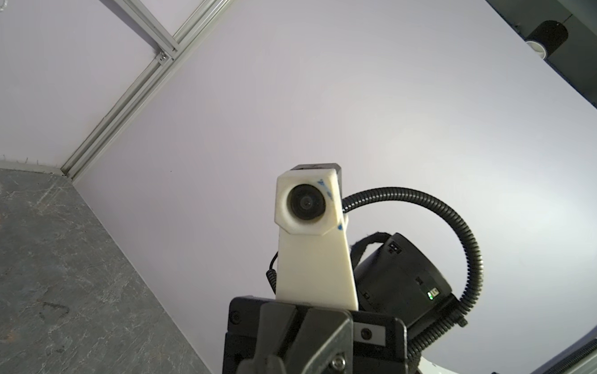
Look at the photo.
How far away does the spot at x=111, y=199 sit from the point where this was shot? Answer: ~68.5 cm
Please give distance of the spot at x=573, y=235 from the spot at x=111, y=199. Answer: ~100.4 cm
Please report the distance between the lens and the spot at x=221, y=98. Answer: ~71.0 cm
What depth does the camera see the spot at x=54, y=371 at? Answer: ~34.9 cm
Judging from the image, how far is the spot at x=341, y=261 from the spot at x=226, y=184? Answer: ~57.4 cm
